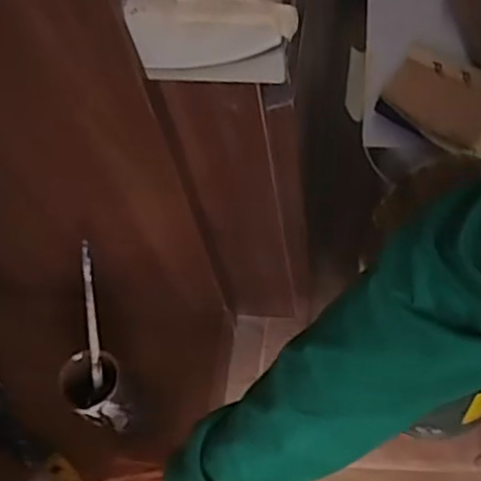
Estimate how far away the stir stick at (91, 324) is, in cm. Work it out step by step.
Opposite edges: (83, 240), (98, 389)
Real size ≈ 12.7 cm
Size in pixels = sqrt((98 - 83)^2 + (389 - 240)^2) = 150 px
Focal length ≈ 680 px
Distance = focal length * real size / size in pixels = 680 * 12.7 / 150 = 57.6 cm
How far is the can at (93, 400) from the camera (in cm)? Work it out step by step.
Opposite edges: (102, 350), (102, 426)
Real size ≈ 6.9 cm
Size in pixels = 426 - 350 = 76 px
Distance = focal length * real size / size in pixels = 680 * 6.9 / 76 = 61.7 cm
